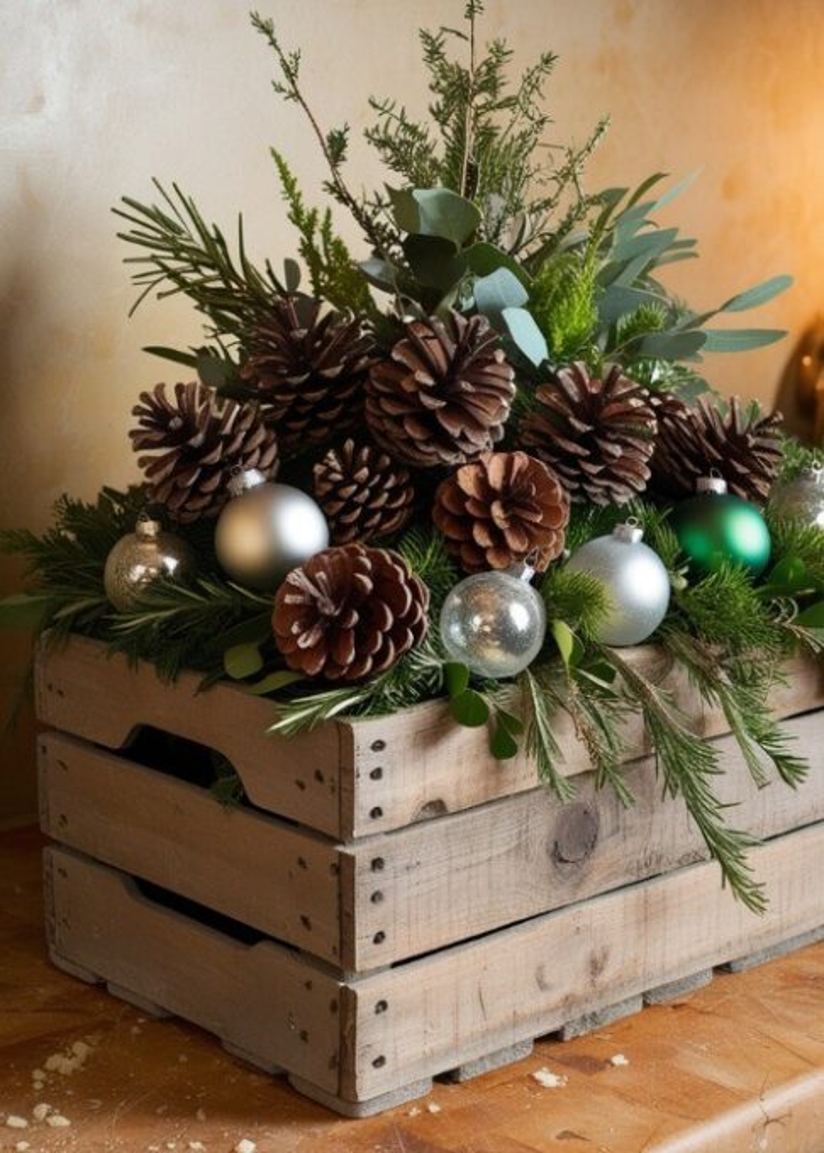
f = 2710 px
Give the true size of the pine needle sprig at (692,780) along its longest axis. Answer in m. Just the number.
0.17
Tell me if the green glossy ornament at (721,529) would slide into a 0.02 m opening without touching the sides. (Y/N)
N
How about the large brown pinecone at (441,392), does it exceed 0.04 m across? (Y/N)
Y
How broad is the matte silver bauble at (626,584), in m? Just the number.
0.06
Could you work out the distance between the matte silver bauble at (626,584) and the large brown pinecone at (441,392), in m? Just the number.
0.15
